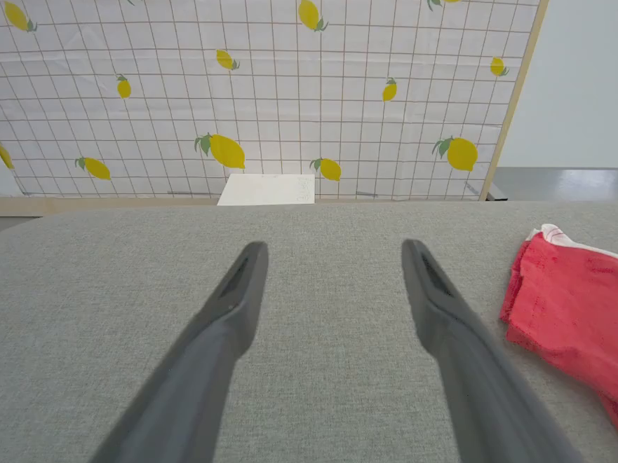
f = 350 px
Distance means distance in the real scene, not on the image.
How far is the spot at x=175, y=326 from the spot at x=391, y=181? In the real scene, the spot at x=175, y=326 and the spot at x=391, y=181 are separated by 74.1cm, point to point.
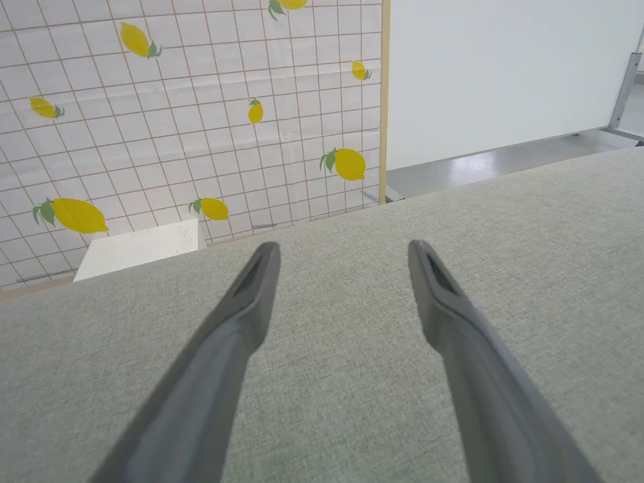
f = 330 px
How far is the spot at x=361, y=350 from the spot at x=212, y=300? In the real scene, the spot at x=361, y=350 and the spot at x=212, y=300 are separated by 10.3cm, point to point.
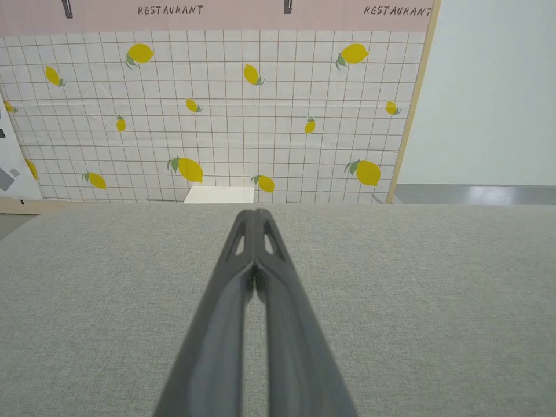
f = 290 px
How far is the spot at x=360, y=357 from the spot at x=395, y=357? In the real scene, the spot at x=360, y=357 and the spot at x=395, y=357 are separated by 2.8cm, point to point.
